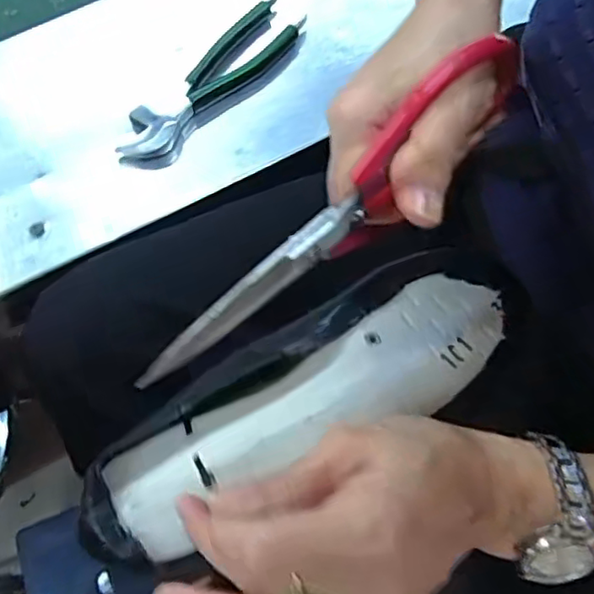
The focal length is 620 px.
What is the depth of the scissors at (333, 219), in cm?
26.2
